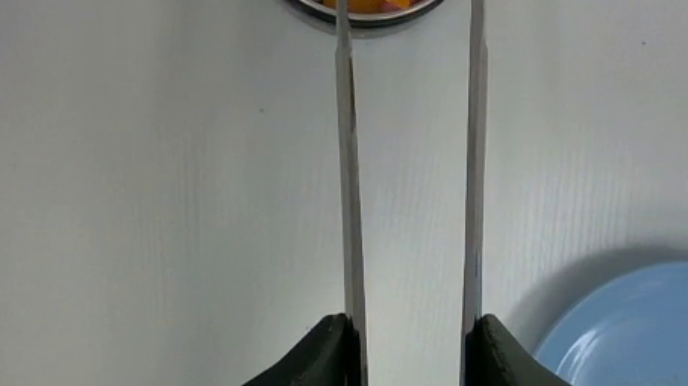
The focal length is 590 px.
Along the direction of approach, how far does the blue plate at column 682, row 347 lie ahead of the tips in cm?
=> about 12.1 centimeters
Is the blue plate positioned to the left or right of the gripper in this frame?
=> right
